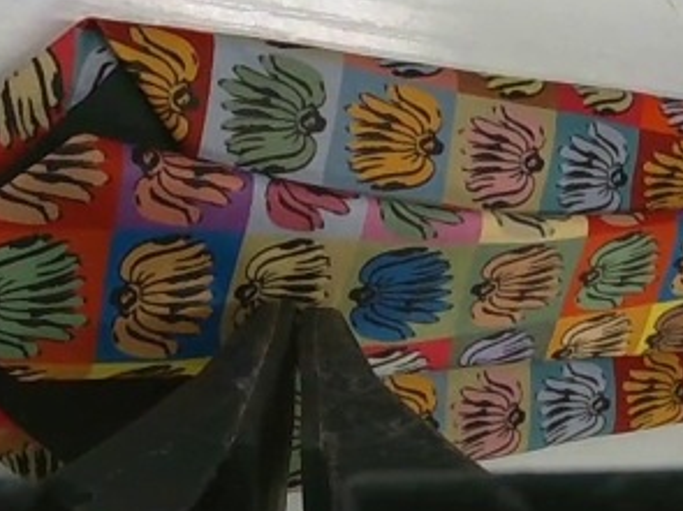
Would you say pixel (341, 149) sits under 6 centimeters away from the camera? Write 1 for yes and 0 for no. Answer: 0
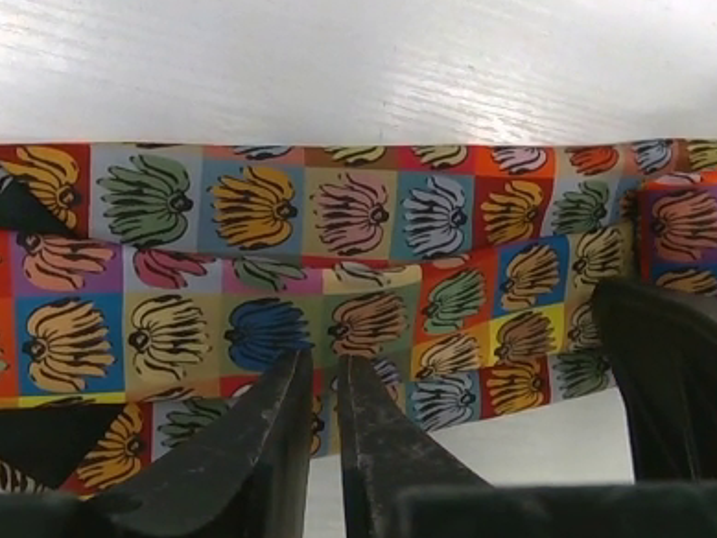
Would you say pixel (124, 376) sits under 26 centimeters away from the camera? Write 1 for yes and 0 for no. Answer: 1
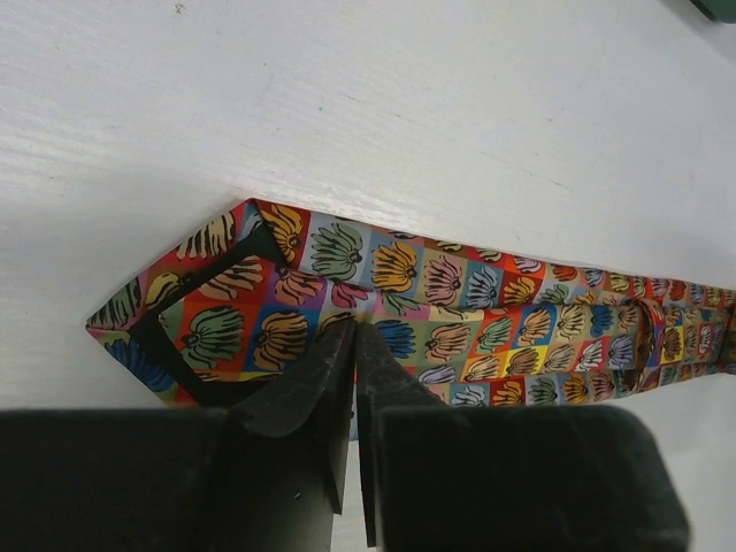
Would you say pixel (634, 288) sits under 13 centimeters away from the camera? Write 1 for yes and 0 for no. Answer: 0
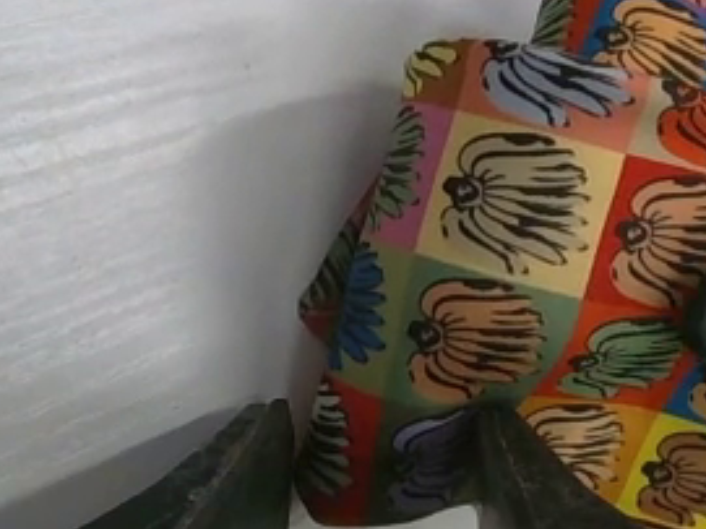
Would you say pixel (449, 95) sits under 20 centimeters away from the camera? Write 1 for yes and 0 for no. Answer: 1
